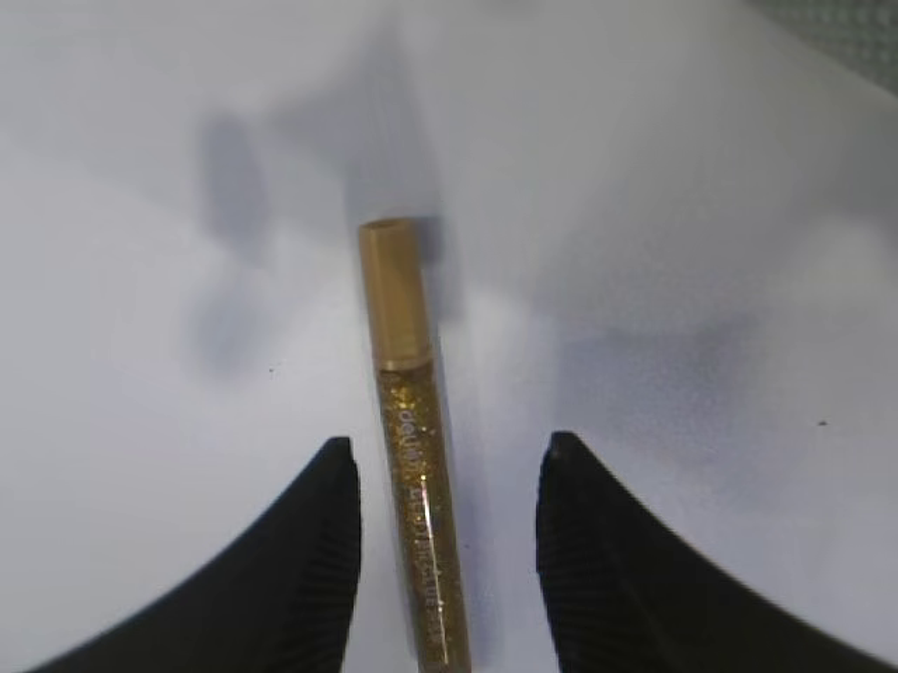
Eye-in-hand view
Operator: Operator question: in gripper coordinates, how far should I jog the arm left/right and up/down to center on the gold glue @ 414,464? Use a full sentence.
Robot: Aligning the claw with the gold glue @ 414,464 in the gripper's frame takes 0.7cm to the left and 2.6cm down.
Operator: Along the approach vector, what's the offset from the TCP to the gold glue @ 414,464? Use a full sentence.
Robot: The approach depth from the fingertips to the gold glue @ 414,464 is about 3.2cm.
